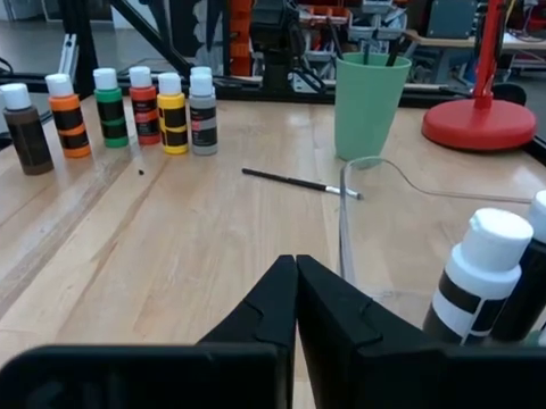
### What's the range from the camera to the surface at (x=39, y=310)? Roughly is fine.
Around 10 inches

### Looking at this photo, is the surface at (x=240, y=132) or the surface at (x=209, y=234) farther from where the picture was taken?
The surface at (x=240, y=132)

### What depth does the camera see the surface at (x=518, y=44) at? Roughly is fine.
Around 77 inches

### Is the surface at (x=299, y=272) located more distant from the camera compared to the surface at (x=515, y=32)? True or false?
False

